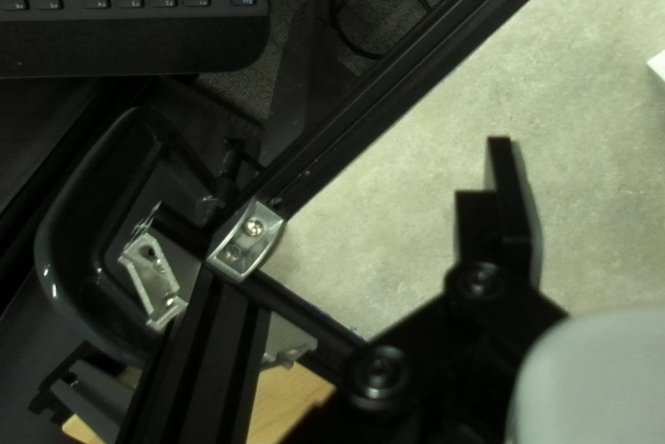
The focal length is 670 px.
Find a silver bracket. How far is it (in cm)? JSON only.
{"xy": [251, 230], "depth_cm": 31.0}
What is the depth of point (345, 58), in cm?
127.8
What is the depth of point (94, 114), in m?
0.730
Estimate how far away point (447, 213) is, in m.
0.314
